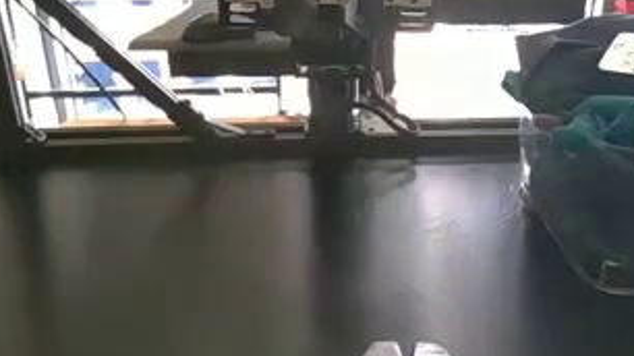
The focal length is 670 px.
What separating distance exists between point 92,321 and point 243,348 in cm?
11.0

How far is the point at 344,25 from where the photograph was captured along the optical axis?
542mm

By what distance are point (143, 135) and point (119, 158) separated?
50mm

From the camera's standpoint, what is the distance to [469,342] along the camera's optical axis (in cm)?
40.1

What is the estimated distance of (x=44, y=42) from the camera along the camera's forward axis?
0.785m

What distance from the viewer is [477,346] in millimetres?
398

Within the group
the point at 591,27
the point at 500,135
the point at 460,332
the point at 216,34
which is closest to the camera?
the point at 460,332

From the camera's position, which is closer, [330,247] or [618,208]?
[618,208]

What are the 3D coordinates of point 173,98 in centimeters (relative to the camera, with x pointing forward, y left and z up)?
(74.6, 15.4, 8.4)

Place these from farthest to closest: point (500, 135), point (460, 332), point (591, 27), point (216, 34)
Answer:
1. point (500, 135)
2. point (216, 34)
3. point (591, 27)
4. point (460, 332)

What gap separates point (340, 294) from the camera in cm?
46.2

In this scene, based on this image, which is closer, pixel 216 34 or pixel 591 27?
pixel 591 27

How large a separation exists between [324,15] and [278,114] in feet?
0.838

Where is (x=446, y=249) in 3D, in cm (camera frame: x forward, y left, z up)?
(52.4, -10.2, -5.7)

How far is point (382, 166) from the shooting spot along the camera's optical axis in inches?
28.21

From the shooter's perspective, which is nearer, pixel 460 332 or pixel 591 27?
pixel 460 332

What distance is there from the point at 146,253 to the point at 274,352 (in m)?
0.183

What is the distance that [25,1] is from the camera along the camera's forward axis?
0.739 metres

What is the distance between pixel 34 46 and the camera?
77.9 cm

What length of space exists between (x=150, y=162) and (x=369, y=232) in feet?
1.008

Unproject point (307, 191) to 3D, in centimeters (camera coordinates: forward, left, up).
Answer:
(65.2, 0.8, -1.4)

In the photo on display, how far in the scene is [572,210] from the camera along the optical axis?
0.474 metres

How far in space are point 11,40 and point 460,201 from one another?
19.50 inches
